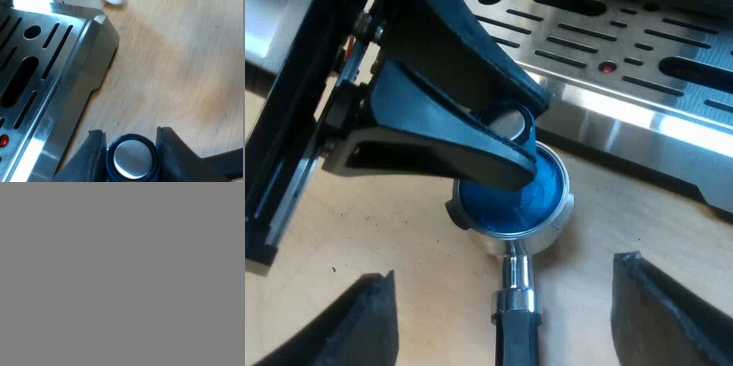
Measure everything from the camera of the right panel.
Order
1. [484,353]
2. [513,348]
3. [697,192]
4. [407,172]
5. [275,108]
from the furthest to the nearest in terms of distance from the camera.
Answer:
[697,192], [484,353], [513,348], [407,172], [275,108]

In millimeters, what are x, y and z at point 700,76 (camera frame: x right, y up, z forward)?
(129, 65, 289)

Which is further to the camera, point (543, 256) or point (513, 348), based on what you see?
point (543, 256)

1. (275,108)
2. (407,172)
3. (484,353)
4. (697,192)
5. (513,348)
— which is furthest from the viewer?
(697,192)

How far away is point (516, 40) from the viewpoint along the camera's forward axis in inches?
12.72

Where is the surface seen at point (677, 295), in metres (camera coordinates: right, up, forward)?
(0.035, -0.021, 0.088)

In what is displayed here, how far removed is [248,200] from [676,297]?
10.6cm

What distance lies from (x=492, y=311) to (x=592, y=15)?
0.218 m

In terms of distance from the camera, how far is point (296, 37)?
0.135m

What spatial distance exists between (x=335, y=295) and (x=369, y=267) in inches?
1.00

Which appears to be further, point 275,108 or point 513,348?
point 513,348

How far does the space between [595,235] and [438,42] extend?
0.532 feet

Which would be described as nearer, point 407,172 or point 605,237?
point 407,172

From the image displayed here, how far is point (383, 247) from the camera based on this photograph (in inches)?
12.02

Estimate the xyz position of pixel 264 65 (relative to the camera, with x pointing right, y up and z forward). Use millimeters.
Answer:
(-65, 34, 138)

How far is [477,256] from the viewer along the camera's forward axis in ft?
0.958

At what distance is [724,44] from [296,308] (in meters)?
0.307

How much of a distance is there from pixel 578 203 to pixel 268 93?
206mm

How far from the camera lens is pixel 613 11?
0.329 m

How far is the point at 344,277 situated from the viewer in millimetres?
296

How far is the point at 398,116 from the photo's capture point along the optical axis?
143mm

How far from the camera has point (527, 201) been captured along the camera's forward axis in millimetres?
231

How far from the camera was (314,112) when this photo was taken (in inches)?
5.74
